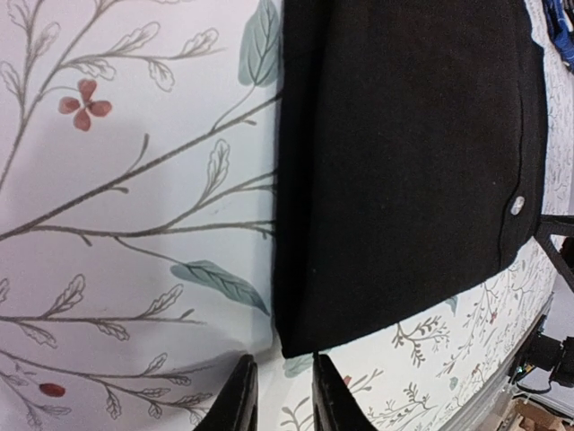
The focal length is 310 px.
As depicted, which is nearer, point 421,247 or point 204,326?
point 204,326

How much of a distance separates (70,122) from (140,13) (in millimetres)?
32

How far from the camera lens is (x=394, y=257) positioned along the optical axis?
0.367ft

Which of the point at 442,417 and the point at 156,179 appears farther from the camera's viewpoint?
the point at 442,417

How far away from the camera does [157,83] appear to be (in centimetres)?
6.7

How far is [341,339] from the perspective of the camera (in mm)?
105

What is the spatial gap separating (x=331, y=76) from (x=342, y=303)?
0.07m

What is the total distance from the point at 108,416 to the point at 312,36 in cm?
13.5

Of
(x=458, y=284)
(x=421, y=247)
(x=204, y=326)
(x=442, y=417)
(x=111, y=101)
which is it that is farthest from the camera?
(x=442, y=417)

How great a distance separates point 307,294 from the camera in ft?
0.31

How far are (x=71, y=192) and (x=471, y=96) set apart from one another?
163mm

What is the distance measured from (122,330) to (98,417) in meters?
0.04

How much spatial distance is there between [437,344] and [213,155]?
0.18m

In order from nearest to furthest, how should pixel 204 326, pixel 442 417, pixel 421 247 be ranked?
1. pixel 204 326
2. pixel 421 247
3. pixel 442 417

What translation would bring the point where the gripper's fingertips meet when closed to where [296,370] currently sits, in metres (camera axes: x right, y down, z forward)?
(0.004, 0.009, 0.013)

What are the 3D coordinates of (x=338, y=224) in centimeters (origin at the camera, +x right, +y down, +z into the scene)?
(1.7, 0.4, 9.7)

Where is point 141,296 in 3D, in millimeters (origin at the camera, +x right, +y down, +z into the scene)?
(-38, 23, 73)

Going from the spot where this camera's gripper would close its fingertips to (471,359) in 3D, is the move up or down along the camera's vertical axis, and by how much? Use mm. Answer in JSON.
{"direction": "down", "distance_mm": 83}

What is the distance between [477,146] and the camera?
13.2 centimetres

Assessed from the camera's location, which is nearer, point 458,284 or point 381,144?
point 381,144

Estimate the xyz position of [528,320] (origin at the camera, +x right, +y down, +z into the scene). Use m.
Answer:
(0.398, 0.177, 0.367)

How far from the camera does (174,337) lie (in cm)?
8.0

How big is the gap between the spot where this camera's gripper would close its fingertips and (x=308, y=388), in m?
0.03

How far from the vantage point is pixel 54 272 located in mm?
60

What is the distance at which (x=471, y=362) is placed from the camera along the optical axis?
22.3cm

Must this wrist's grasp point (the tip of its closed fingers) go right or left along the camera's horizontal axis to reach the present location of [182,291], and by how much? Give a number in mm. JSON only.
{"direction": "left", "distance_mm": 28}

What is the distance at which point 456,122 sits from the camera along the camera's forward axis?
12.0 cm
